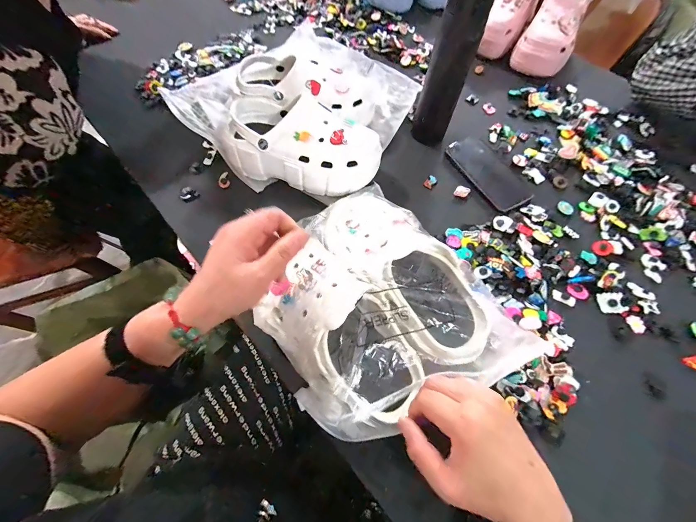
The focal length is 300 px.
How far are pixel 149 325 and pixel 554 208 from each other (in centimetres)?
59.1

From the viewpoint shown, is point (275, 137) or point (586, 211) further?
point (586, 211)

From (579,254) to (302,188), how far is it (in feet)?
1.46

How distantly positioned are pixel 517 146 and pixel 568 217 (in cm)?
16.6

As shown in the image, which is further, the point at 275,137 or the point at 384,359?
the point at 275,137

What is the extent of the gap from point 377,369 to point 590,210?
0.48 m

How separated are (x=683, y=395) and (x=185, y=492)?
688 millimetres

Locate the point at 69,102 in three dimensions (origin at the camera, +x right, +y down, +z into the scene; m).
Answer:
(-0.434, -0.246, 0.467)

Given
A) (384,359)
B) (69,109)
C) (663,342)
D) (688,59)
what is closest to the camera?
(384,359)

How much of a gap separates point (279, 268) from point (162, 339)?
12.1 cm

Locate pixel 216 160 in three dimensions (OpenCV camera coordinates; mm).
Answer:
(-232, -177, 530)

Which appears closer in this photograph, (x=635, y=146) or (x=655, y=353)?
(x=655, y=353)

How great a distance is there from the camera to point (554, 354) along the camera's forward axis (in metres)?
0.39

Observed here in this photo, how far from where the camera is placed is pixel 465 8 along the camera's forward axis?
0.40 m

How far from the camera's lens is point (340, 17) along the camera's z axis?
0.74 metres

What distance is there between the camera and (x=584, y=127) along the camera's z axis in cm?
58.7

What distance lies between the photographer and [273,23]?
72.4cm

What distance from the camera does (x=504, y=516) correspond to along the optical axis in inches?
8.66

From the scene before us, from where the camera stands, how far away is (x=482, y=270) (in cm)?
44.1

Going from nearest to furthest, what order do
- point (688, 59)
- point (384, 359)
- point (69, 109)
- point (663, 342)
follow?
point (384, 359) → point (663, 342) → point (69, 109) → point (688, 59)

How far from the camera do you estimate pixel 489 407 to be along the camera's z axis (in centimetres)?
24.6

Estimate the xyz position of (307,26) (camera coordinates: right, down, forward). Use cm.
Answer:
(-8.8, -50.5, 64.6)

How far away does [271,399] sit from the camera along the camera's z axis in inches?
21.21
